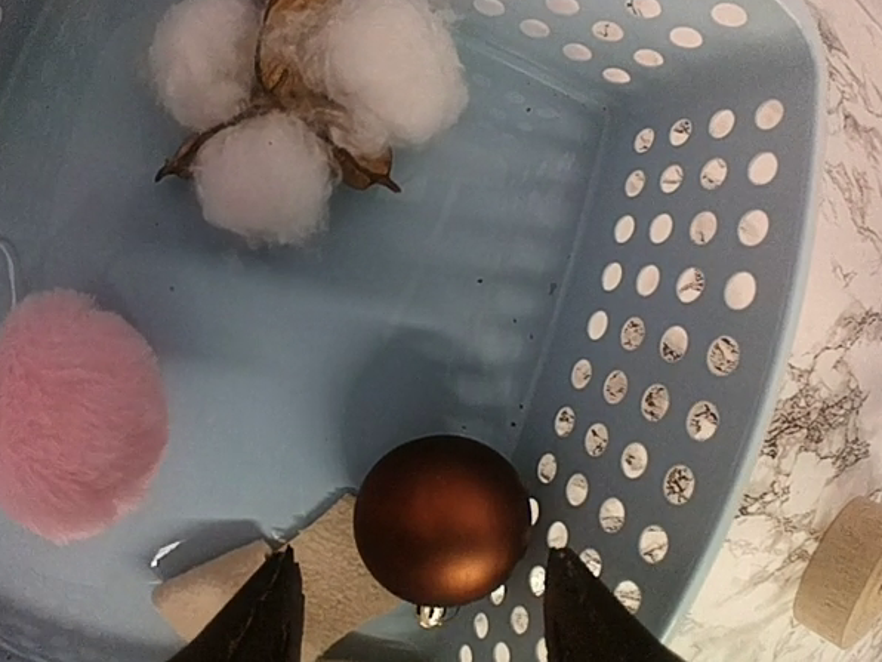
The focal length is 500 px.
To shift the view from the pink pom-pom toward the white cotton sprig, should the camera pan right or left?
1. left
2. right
2.
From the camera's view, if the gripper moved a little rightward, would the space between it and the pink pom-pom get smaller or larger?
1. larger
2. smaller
1.
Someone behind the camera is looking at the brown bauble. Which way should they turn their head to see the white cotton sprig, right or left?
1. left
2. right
1.
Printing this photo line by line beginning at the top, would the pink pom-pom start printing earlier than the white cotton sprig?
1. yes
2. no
2.
